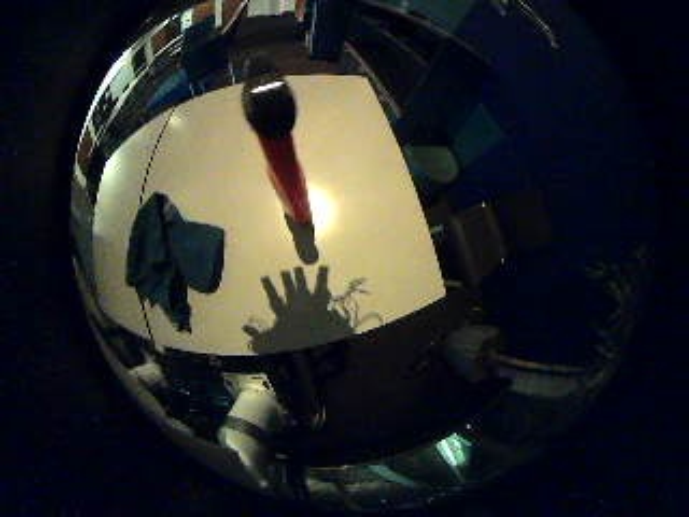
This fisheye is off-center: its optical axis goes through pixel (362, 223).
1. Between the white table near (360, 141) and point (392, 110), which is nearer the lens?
white table near (360, 141)
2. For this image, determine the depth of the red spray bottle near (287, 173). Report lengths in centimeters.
15.4
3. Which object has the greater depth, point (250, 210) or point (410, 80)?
point (410, 80)
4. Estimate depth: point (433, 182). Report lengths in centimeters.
106.1
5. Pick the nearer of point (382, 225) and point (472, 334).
point (382, 225)
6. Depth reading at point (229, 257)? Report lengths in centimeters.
25.9
